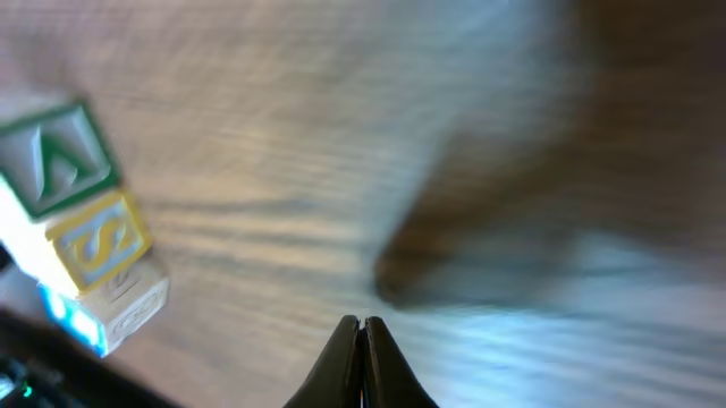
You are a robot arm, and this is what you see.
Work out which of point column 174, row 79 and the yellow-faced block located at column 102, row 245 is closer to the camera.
point column 174, row 79
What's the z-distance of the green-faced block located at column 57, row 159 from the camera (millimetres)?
approximately 109 millimetres
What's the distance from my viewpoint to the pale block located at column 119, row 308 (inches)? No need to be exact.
approximately 6 inches
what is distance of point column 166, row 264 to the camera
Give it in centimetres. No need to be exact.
approximately 15 centimetres
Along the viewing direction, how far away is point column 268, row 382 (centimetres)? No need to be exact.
approximately 17 centimetres
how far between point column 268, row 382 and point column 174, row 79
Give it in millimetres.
approximately 135 millimetres
